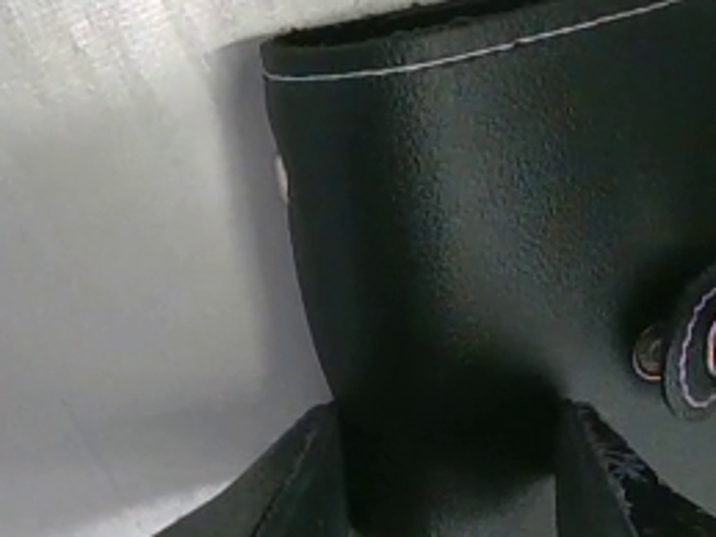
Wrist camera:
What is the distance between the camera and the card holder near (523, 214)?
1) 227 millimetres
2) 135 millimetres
2) 135 millimetres
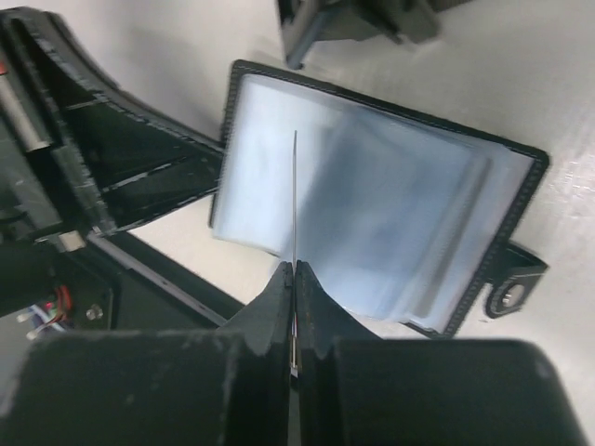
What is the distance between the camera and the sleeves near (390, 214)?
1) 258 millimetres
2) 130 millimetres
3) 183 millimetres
3) 183 millimetres
